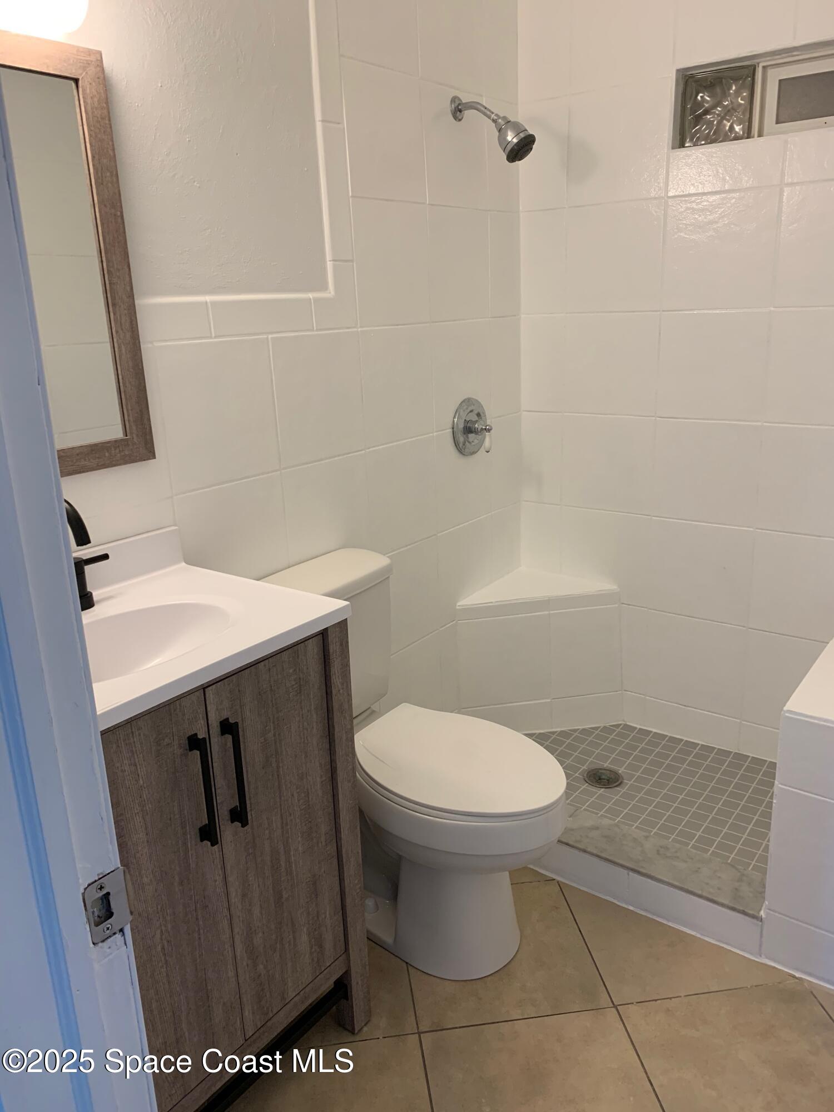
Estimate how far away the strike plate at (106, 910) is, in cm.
70.6
